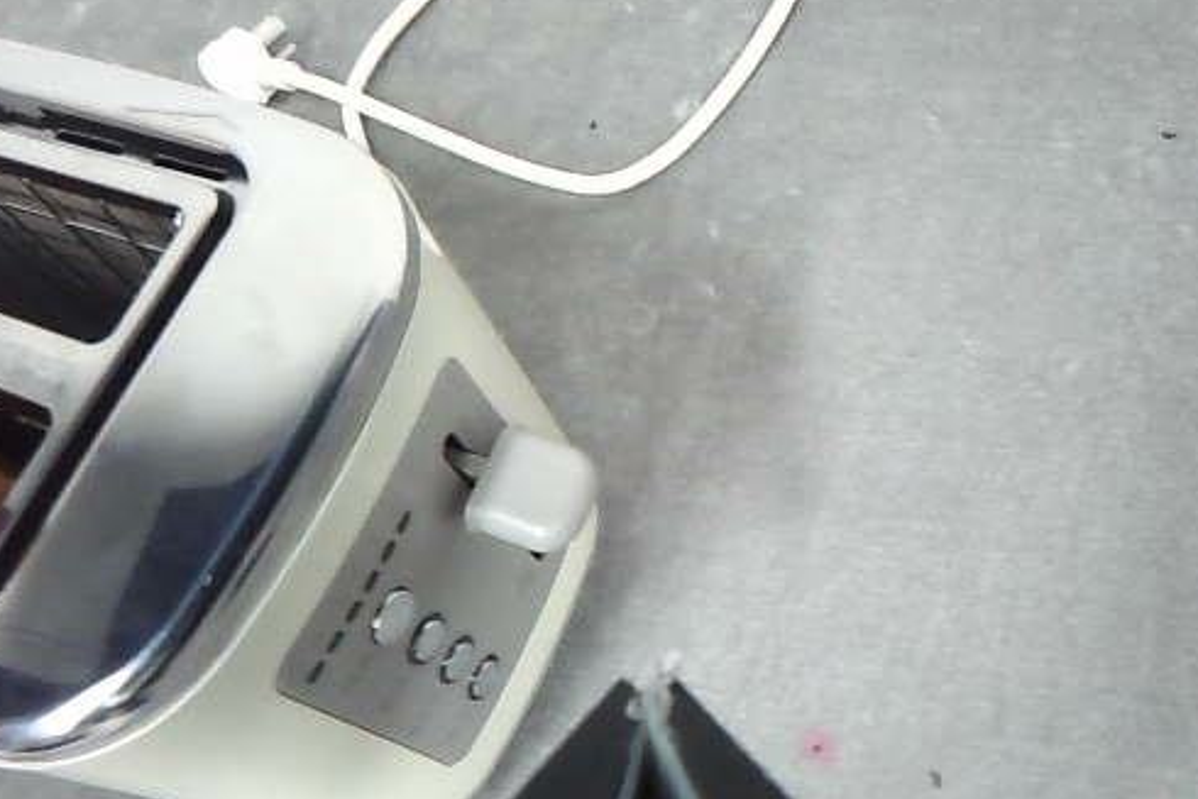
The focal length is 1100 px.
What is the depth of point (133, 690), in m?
0.210
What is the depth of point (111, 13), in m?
0.559
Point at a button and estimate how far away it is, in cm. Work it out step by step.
Position in the image: (529, 492)
Edge pixels: (448, 459), (589, 513)
Apparent size = sqrt((589 - 448)**2 + (513 - 459)**2) = 151 px
Physical size ~ 3.7 cm
Depth = focal length * physical size / apparent size = 1100 * 3.7 / 151 = 27.0 cm
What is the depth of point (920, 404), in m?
0.394
